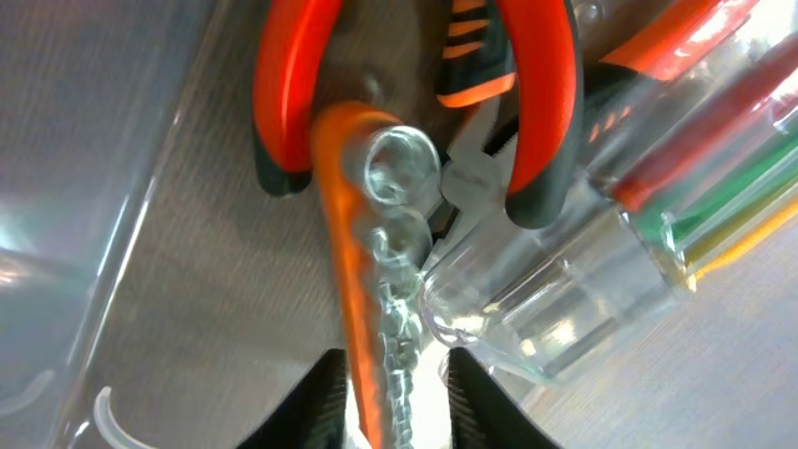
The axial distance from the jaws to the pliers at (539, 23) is 0.2 inches.
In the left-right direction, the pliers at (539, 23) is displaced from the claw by 1.0 inches to the right.
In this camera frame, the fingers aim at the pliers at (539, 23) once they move up.
